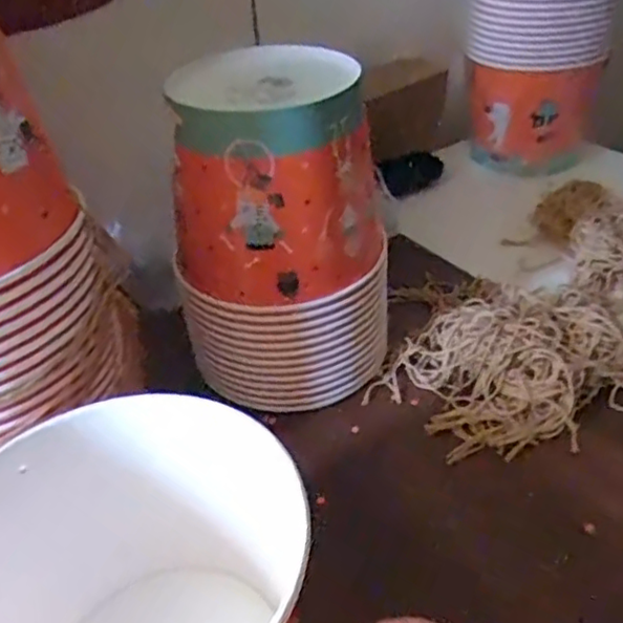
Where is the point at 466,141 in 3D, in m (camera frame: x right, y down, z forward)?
(0.195, -0.215, 0.832)

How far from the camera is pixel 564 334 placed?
0.522 m

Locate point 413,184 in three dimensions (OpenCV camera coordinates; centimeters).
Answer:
(12.6, -15.7, 81.4)

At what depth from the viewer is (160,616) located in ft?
1.258

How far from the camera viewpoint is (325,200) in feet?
1.407

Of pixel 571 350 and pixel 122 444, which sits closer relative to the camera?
pixel 122 444

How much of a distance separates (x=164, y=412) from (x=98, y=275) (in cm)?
9.5

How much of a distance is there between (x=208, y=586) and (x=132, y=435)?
11.5 cm

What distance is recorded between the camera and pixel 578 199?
68.7 centimetres

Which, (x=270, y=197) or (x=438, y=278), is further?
(x=438, y=278)

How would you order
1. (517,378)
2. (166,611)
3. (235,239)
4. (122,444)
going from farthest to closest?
(517,378) > (235,239) > (166,611) > (122,444)

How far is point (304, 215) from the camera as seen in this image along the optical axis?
16.78 inches

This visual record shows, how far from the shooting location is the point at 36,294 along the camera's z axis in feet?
1.142

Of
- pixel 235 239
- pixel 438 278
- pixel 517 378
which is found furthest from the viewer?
pixel 438 278

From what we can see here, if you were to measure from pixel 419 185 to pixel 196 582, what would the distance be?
0.564m

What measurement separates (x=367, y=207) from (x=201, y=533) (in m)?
0.239

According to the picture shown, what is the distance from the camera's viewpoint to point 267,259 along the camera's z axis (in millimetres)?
436

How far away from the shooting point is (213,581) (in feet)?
1.299

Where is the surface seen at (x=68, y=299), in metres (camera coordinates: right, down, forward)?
(-0.133, -0.007, 0.362)

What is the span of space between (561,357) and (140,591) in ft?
1.086

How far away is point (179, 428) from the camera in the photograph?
0.341 metres

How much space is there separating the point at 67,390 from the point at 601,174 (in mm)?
721
